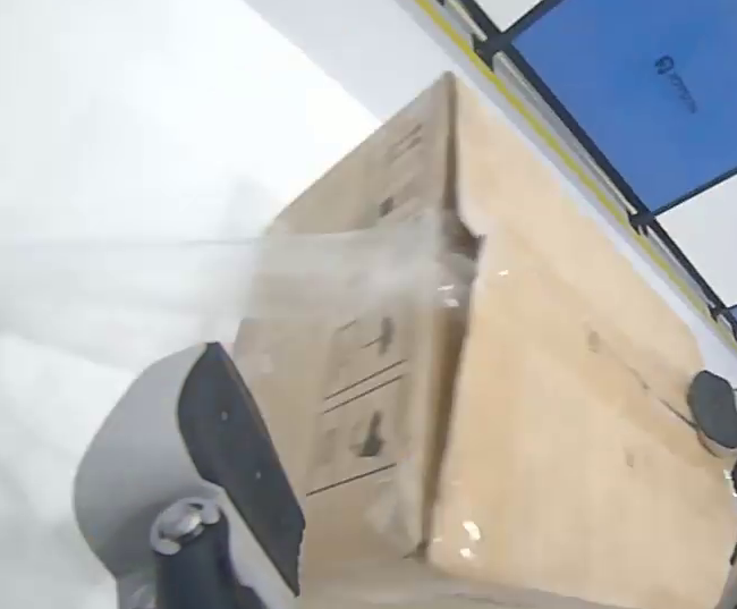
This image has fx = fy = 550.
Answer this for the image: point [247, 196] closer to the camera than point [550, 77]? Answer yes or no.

yes

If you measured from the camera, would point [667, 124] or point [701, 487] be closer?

point [701, 487]

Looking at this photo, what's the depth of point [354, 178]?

31.0 cm

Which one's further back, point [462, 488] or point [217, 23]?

point [217, 23]

